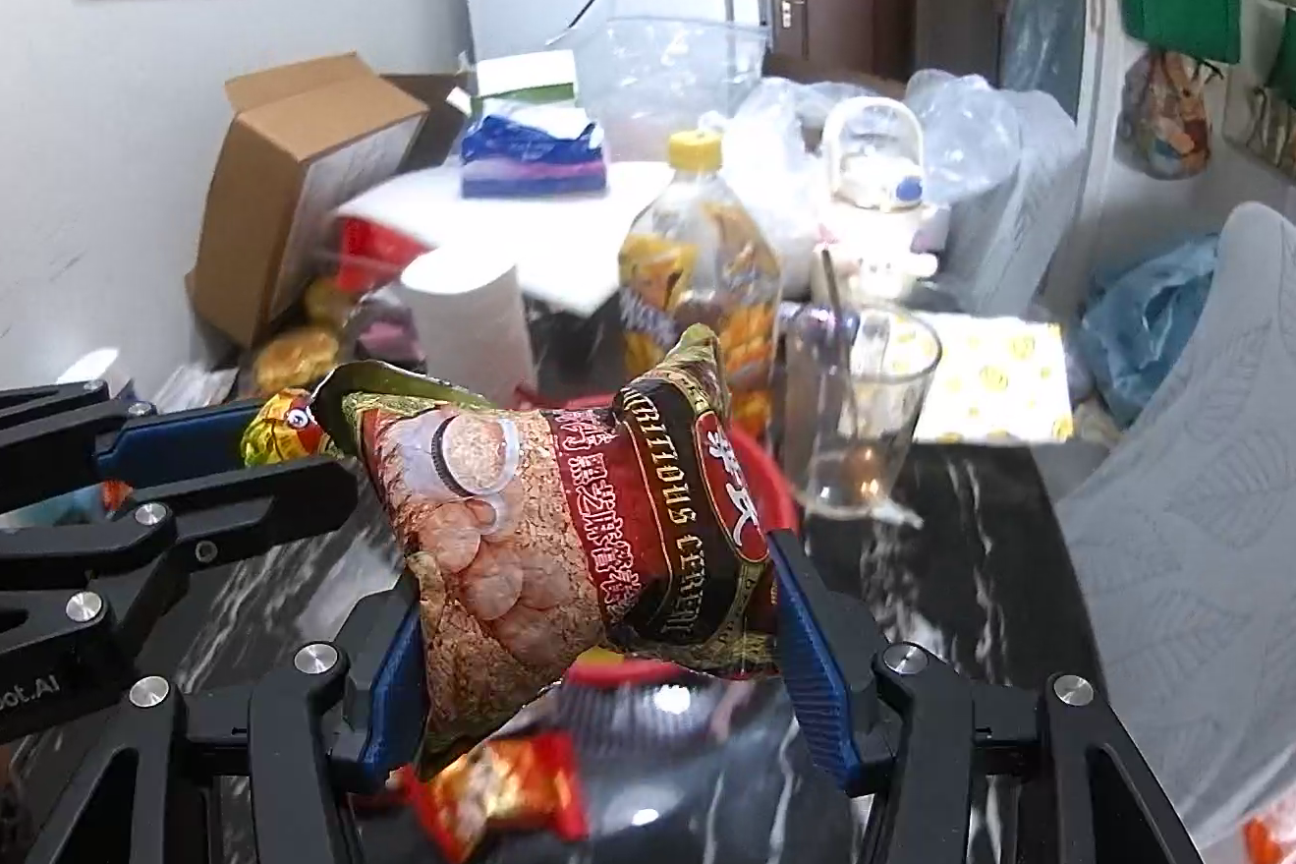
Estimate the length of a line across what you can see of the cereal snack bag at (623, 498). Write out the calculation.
Real span: about 5.8 cm
Opposite edges: (404, 562), (744, 464)
Span in the image = sqrt((744 - 404)^2 + (562 - 464)^2) = 354 px
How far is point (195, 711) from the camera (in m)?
0.061
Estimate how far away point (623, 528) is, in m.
0.090
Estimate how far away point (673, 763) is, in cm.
23.4
